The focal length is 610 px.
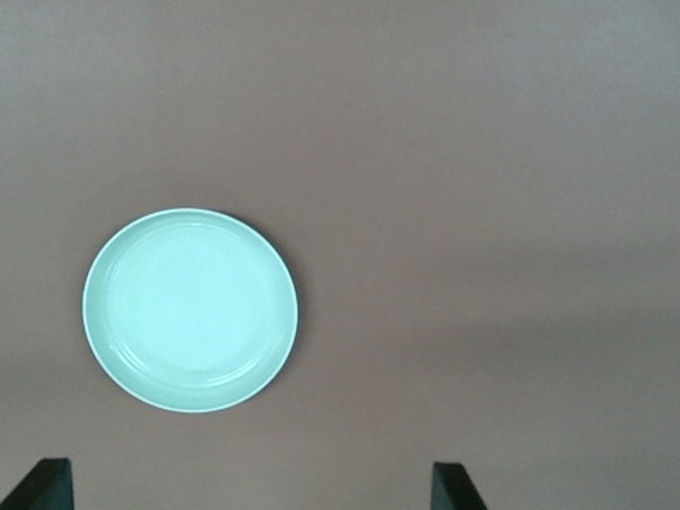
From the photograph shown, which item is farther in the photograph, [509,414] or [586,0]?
[509,414]

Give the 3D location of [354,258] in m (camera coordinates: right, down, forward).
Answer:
(0.013, 0.004, 0.582)

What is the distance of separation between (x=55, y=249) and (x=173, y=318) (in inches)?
5.11

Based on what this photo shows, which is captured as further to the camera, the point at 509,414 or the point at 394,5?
the point at 509,414

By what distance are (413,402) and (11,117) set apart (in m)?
0.468

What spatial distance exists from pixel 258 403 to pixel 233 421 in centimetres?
3.2

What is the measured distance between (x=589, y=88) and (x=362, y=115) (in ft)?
0.675

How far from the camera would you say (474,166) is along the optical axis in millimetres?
570

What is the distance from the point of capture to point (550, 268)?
0.596m

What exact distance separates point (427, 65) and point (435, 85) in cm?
1.9

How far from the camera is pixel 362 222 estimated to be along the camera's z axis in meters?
0.575

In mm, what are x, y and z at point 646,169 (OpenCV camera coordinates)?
(283, -80, 582)

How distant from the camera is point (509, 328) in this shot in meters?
0.607

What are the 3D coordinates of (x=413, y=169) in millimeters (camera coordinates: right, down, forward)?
(67, -79, 567)

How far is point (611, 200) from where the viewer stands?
0.586 m

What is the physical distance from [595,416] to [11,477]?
23.78 inches

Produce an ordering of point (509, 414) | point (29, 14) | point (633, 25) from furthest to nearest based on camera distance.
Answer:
point (509, 414) > point (633, 25) > point (29, 14)

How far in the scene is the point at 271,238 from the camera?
572mm

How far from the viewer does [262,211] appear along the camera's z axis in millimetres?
566

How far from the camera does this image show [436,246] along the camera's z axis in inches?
23.00

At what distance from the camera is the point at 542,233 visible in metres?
0.588

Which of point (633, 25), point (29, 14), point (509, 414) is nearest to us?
point (29, 14)

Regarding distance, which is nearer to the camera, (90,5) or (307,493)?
(90,5)
